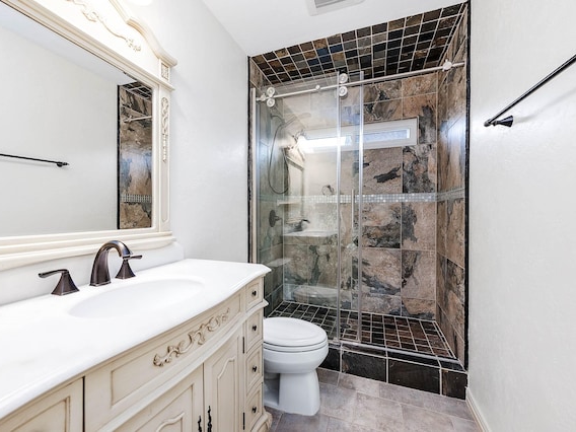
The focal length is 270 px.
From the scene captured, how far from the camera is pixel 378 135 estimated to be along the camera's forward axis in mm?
2696

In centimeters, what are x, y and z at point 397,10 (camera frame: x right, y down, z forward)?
(68, -130, 176)

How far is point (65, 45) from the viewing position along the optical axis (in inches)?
36.9

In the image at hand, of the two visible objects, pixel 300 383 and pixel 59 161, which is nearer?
pixel 59 161

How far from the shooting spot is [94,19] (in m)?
1.01

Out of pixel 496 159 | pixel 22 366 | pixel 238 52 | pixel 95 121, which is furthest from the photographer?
pixel 238 52

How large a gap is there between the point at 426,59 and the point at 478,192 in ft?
4.70

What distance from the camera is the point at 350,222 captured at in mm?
2238

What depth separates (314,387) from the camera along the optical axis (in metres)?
1.56

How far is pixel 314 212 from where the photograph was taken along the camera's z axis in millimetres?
2346

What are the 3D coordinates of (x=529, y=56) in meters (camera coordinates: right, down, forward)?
(0.89, -0.59, 1.05)

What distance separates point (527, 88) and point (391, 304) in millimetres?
2061

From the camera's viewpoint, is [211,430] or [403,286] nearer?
[211,430]

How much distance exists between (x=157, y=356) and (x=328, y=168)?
1.88 m

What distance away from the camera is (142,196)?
126 centimetres

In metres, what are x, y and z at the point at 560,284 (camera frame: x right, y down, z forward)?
(0.83, 0.21, 0.87)

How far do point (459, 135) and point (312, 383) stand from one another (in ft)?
5.95

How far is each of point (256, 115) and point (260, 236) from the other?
1045 millimetres

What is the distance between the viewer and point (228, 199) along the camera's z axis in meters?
2.00

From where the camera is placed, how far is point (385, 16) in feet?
5.95

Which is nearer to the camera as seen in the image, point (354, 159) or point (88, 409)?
point (88, 409)

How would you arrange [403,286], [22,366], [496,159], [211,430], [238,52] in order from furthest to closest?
[403,286], [238,52], [496,159], [211,430], [22,366]

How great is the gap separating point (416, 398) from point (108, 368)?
70.8 inches
